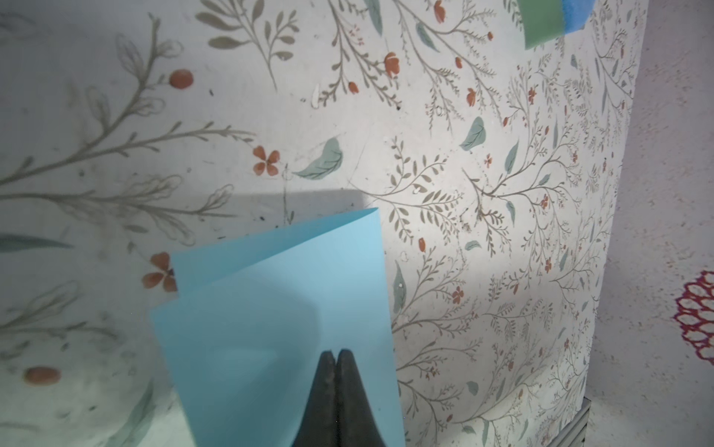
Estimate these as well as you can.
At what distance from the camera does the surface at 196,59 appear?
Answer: Approximately 9.0 centimetres
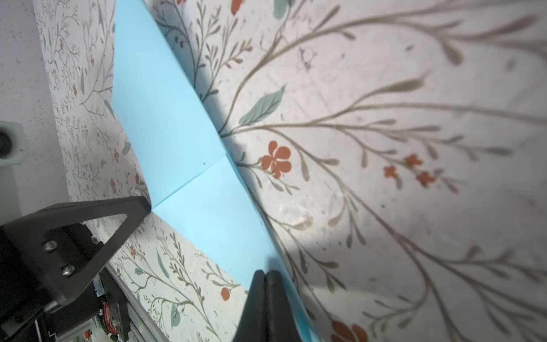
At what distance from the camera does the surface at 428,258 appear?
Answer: Approximately 5.9 centimetres
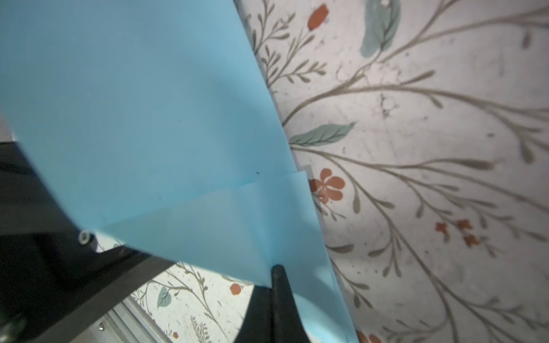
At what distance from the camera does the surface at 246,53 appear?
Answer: Approximately 9.5 centimetres
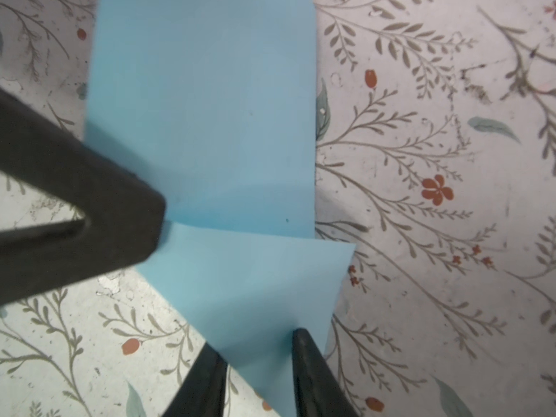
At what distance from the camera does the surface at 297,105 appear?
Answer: Approximately 12.6 centimetres
